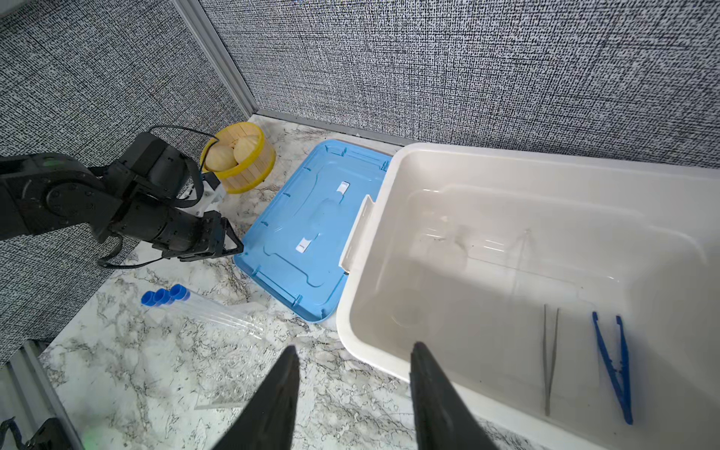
To reach the white bin at pixel (x=491, y=233) from the image centre, should the gripper move away from or towards the image's left edge? Return JSON. -> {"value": "away from"}
Which of left or right would make the claim 'the blue lid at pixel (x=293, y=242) isn't on the gripper's ___' the truth, judging by the camera view? Return JSON. -> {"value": "right"}
Suppose the left side of the image were blacked out. Would the part of the white bin at pixel (x=491, y=233) be hidden? Return JSON. -> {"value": "no"}
Sideways bump of the blue lid with the gripper: leading edge is right or left, camera view? Return JSON. -> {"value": "left"}
